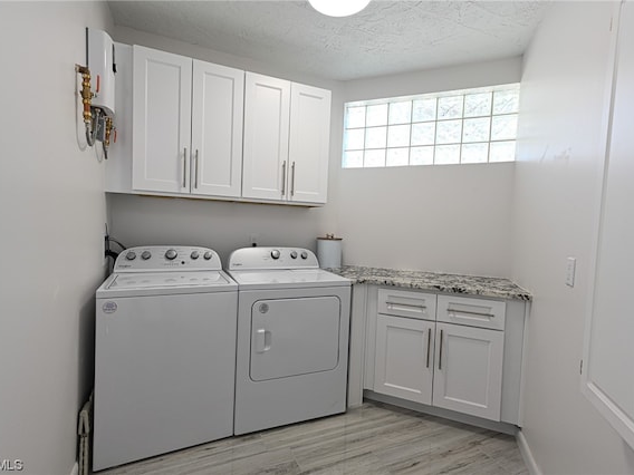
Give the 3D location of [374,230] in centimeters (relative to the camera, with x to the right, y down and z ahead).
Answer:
(51, -6, 310)

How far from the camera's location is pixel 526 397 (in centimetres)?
205

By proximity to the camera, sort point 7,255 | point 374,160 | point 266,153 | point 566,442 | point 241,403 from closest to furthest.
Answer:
point 7,255 → point 566,442 → point 241,403 → point 266,153 → point 374,160

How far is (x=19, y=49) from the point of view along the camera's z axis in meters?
0.94

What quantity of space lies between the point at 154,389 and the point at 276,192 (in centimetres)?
153

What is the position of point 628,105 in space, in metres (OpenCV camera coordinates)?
(0.84, -0.36, 0.96)

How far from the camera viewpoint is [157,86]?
7.09 feet

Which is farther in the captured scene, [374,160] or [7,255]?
[374,160]

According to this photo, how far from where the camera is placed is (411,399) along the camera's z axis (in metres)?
2.39

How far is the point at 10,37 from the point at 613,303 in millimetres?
1777

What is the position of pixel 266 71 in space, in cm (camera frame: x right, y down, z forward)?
(-43, -140, 291)

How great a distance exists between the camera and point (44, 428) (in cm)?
118

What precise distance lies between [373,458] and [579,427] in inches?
41.5

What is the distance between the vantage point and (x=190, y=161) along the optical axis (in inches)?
90.7

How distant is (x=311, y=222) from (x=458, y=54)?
175 cm

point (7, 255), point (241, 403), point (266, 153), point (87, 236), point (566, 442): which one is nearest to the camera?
point (7, 255)

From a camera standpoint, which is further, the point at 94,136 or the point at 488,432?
the point at 488,432

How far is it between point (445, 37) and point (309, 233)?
5.94 feet

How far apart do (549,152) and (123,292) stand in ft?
7.63

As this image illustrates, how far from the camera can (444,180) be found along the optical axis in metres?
2.88

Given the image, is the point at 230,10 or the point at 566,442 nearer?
the point at 566,442

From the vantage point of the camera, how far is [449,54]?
265 centimetres

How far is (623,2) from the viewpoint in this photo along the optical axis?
3.36ft
